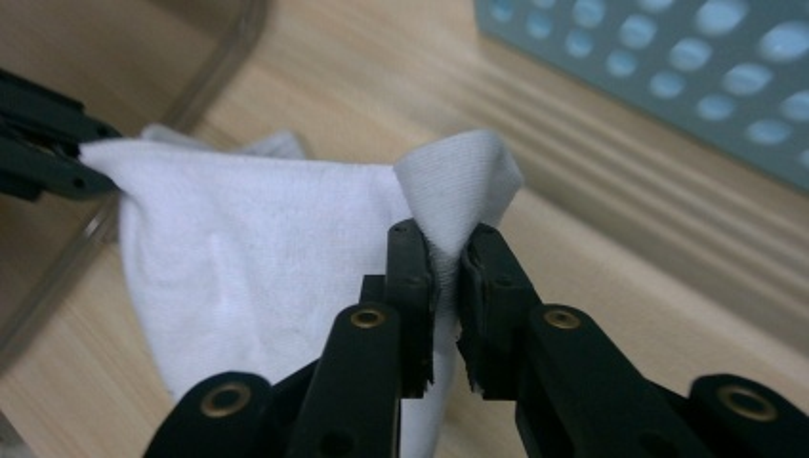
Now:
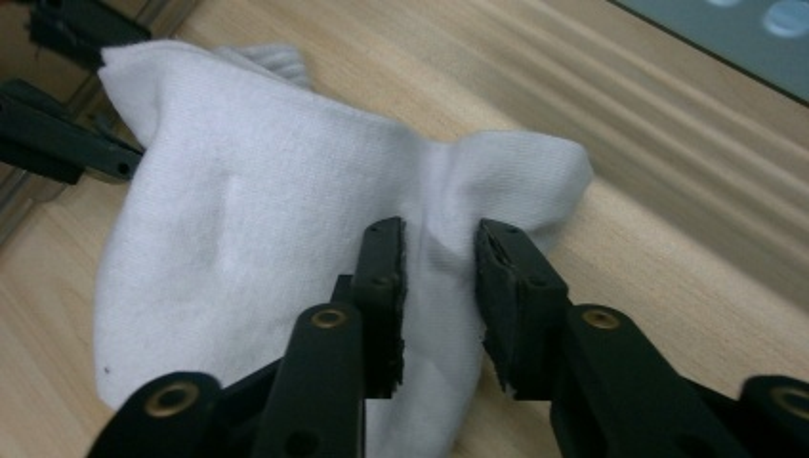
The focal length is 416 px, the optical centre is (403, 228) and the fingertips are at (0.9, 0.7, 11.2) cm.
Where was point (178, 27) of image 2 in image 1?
[199, 118]
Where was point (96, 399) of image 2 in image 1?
[158, 400]
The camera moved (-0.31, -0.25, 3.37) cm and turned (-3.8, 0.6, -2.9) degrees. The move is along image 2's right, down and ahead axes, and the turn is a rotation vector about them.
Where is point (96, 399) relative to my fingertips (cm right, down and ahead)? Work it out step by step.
Same point in image 1: (158, 400)
Lens distortion: small
With the camera's turn undone = (158, 400) rotated by (3.8, -0.6, 2.9) degrees = (150, 357)
Parallax in x = 150 − 96 = 54 px
Pixels from centre = 150 − 403 = -253 px
Depth = (focal length × move right − pixels from centre × move ahead) ÷ parallax = (416 × (-0.31) − (-253) × 3.37) ÷ 54 = (-128.96 − (-852.61)) ÷ 54 = 723.65 ÷ 54 = 13.4 cm
Right of the camera = (x − centre x) × depth ÷ focal length = (96 − 403) × 13.4 ÷ 416 = -9.9 cm
Down from the camera = (y − centre y) × depth ÷ focal length = (399 − 228) × 13.4 ÷ 416 = 5.5 cm
From the fingertips = (right, down, depth) − fingertips = (-9.9, 5.5, 13.4) − (0.9, 0.7, 11.2) = (-10.8, 4.8, 2.2) cm
Between the fingers? no
